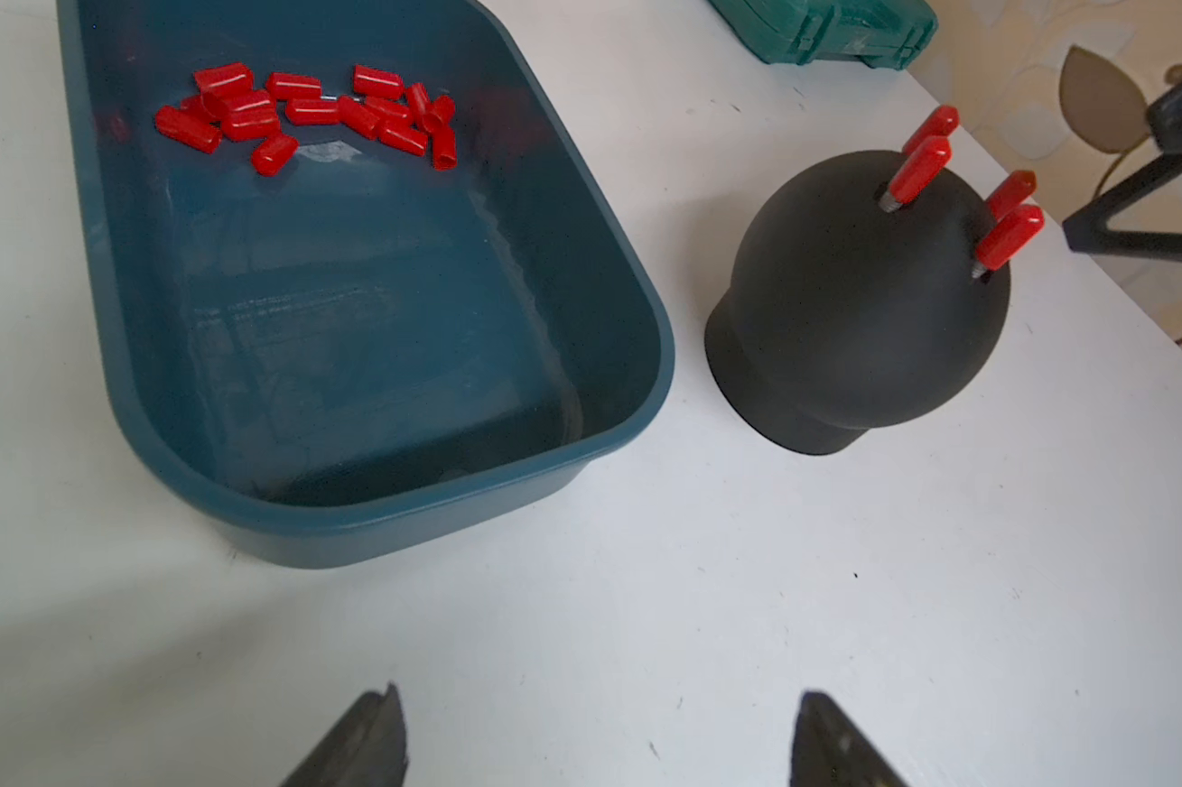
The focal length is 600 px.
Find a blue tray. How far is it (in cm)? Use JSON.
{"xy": [386, 339], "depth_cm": 25.0}
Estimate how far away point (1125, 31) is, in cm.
57.1
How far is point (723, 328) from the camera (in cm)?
30.1
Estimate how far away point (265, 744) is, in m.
0.169
